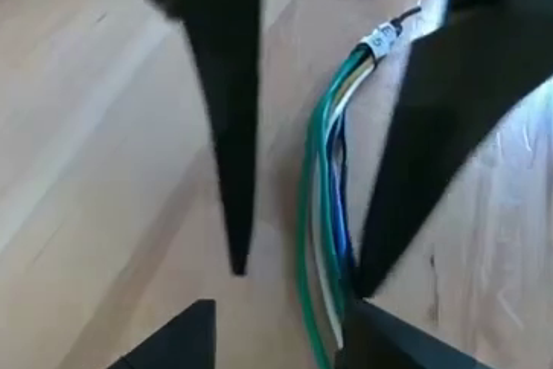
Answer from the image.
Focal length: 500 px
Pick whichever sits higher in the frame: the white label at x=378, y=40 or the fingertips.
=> the white label at x=378, y=40
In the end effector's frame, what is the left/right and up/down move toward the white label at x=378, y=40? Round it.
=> right: 5 cm, then up: 6 cm
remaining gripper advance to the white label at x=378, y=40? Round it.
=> 12 cm
